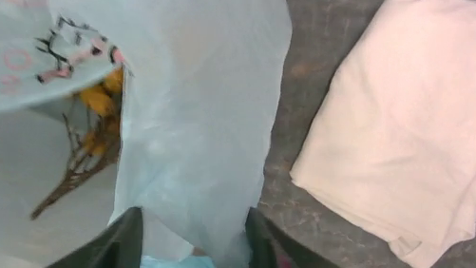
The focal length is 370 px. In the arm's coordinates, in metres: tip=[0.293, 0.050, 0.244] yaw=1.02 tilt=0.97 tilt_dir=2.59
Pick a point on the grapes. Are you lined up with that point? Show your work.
Grapes: pixel (91, 141)
Where the gripper would land, going straight down: (194, 216)
Error right in the picture ≈ -0.104 m
Error up in the picture ≈ 0.069 m
Picture right, in the arm's axes = (cos(yaw), sin(yaw)) = (cos(1.02), sin(1.02)) = (0.523, 0.852)
Picture up, in the arm's axes = (-sin(yaw), cos(yaw)) = (-0.852, 0.523)
Move = error right * picture right + error up * picture up = -0.104 * (0.523, 0.852) + 0.069 * (-0.852, 0.523) = (-0.113, -0.053) m
Target = tip + move = (0.293, 0.050) + (-0.113, -0.053) = (0.180, -0.003) m
Length of the move = sqrt((-0.113)^2 + (-0.053)^2) = 0.125 m
Lined up (within 0.02 m)? 0.125 >= 0.02, so no
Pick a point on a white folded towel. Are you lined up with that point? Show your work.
White folded towel: pixel (401, 116)
Where the gripper would land, going straight down: (194, 216)
Error right in the picture ≈ 0.196 m
Error up in the picture ≈ 0.085 m
Picture right, in the arm's axes = (cos(yaw), sin(yaw)) = (cos(1.02), sin(1.02)) = (0.523, 0.852)
Picture up, in the arm's axes = (-sin(yaw), cos(yaw)) = (-0.852, 0.523)
Move = error right * picture right + error up * picture up = 0.196 * (0.523, 0.852) + 0.085 * (-0.852, 0.523) = (0.030, 0.211) m
Target = tip + move = (0.293, 0.050) + (0.030, 0.211) = (0.323, 0.261) m
Length of the move = sqrt(0.030^2 + 0.211^2) = 0.213 m
Lined up (within 0.02 m)? 0.213 >= 0.02, so no
